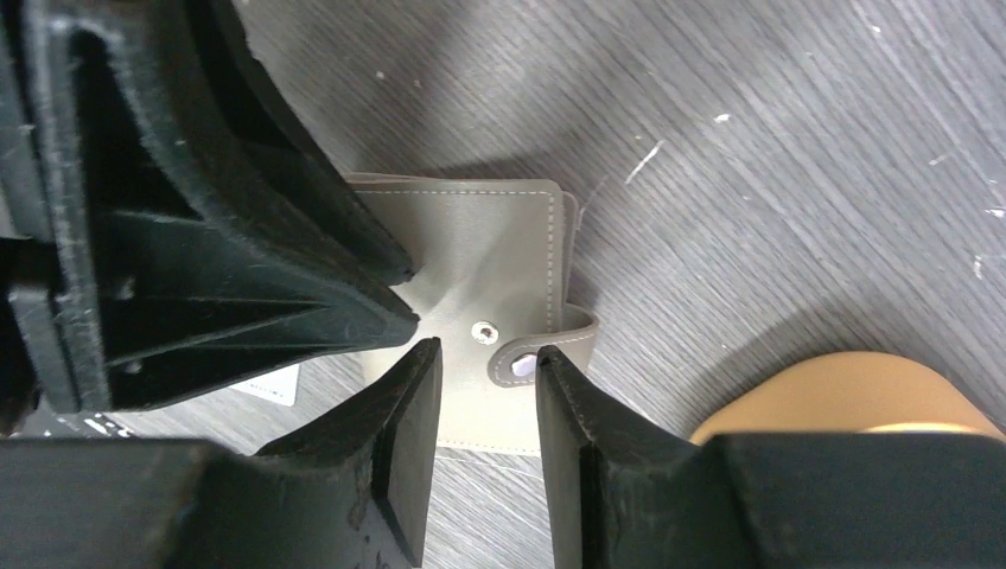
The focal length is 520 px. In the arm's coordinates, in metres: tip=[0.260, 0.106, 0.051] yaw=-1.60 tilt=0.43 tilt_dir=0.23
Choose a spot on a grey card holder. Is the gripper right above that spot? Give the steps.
Grey card holder: at (483, 231)
Spot straight below the gripper: (495, 315)
Offset right in the image ~ -0.004 m
Offset up in the image ~ 0.028 m
Image right, in the arm's axes = (cos(yaw), sin(yaw)) = (cos(-1.60), sin(-1.60)) = (-0.029, -1.000)
Image up, in the arm's axes = (-sin(yaw), cos(yaw)) = (1.000, -0.029)
Move = offset right * image right + offset up * image up = -0.004 * (-0.029, -1.000) + 0.028 * (1.000, -0.029) = (0.028, 0.003) m
Target = tip + move = (0.260, 0.106) + (0.028, 0.003) = (0.288, 0.109) m
Length of the move = sqrt(0.028**2 + 0.003**2) = 0.028 m
Lined up (within 0.02 m)? 0.028 >= 0.02, so no
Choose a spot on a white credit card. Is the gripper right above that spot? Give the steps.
White credit card: at (281, 394)
Spot straight below the gripper: (495, 315)
Offset right in the image ~ -0.099 m
Offset up in the image ~ -0.061 m
Image right, in the arm's axes = (cos(yaw), sin(yaw)) = (cos(-1.60), sin(-1.60)) = (-0.029, -1.000)
Image up, in the arm's axes = (-sin(yaw), cos(yaw)) = (1.000, -0.029)
Move = offset right * image right + offset up * image up = -0.099 * (-0.029, -1.000) + (-0.061) * (1.000, -0.029) = (-0.058, 0.101) m
Target = tip + move = (0.260, 0.106) + (-0.058, 0.101) = (0.202, 0.207) m
Length of the move = sqrt((-0.058)**2 + 0.101**2) = 0.116 m
Lined up (within 0.02 m)? 0.116 >= 0.02, so no
